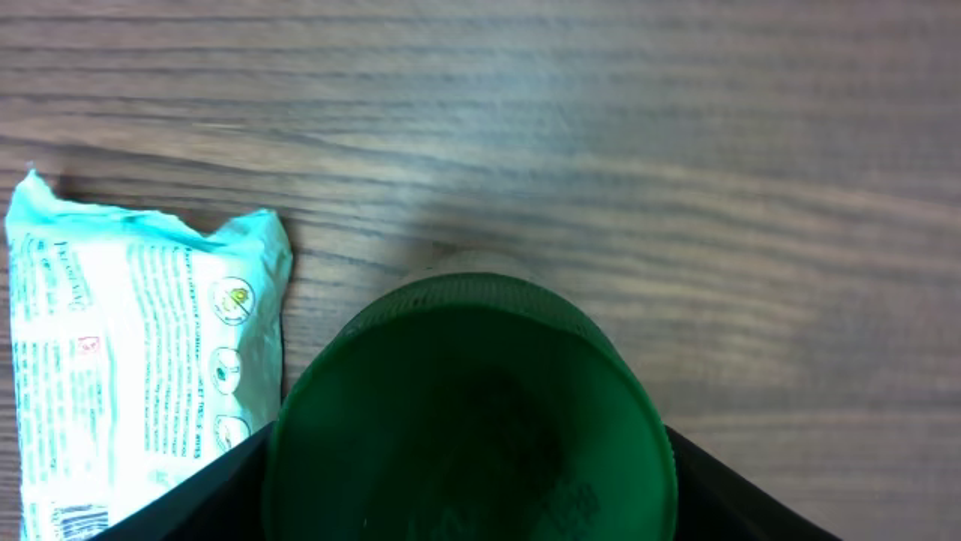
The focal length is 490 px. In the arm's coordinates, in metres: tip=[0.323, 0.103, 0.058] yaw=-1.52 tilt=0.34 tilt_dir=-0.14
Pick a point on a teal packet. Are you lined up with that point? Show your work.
Teal packet: at (135, 374)
Spot straight below the gripper: (475, 447)
Error right in the image: about -0.093 m
Error up in the image: about 0.002 m
Image right, in the arm's axes = (cos(yaw), sin(yaw)) = (cos(-1.52), sin(-1.52)) = (0.051, -0.999)
Image up, in the arm's axes = (-sin(yaw), cos(yaw)) = (0.999, 0.051)
Move = error right * image right + error up * image up = -0.093 * (0.051, -0.999) + 0.002 * (0.999, 0.051) = (-0.003, 0.093) m
Target = tip + move = (0.323, 0.103) + (-0.003, 0.093) = (0.320, 0.196) m
Distance to move = sqrt((-0.003)^2 + 0.093^2) = 0.093 m
Lined up (within 0.02 m)? 0.093 >= 0.02, so no
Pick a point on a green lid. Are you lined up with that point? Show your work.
Green lid: at (467, 406)
Spot straight below the gripper: (475, 447)
Error right in the image: about -0.003 m
Error up in the image: about 0.017 m
Image right, in the arm's axes = (cos(yaw), sin(yaw)) = (cos(-1.52), sin(-1.52)) = (0.051, -0.999)
Image up, in the arm's axes = (-sin(yaw), cos(yaw)) = (0.999, 0.051)
Move = error right * image right + error up * image up = -0.003 * (0.051, -0.999) + 0.017 * (0.999, 0.051) = (0.017, 0.004) m
Target = tip + move = (0.323, 0.103) + (0.017, 0.004) = (0.340, 0.107) m
Distance to move = sqrt(0.017^2 + 0.004^2) = 0.017 m
Lined up (within 0.02 m)? 0.017 < 0.02, so yes
